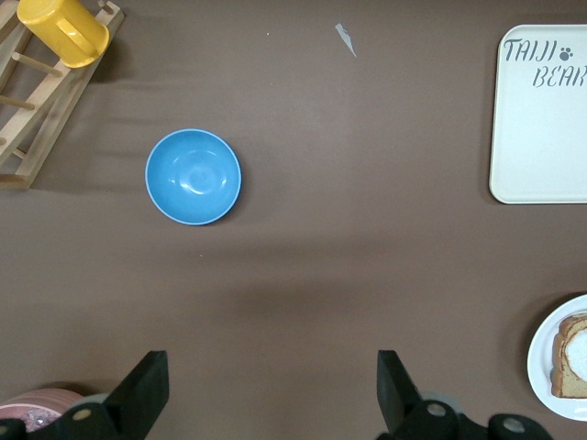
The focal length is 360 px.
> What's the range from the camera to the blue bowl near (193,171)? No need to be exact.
Roughly 21 inches.
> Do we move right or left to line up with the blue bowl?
Left.
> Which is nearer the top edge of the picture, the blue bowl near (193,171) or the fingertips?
The blue bowl near (193,171).
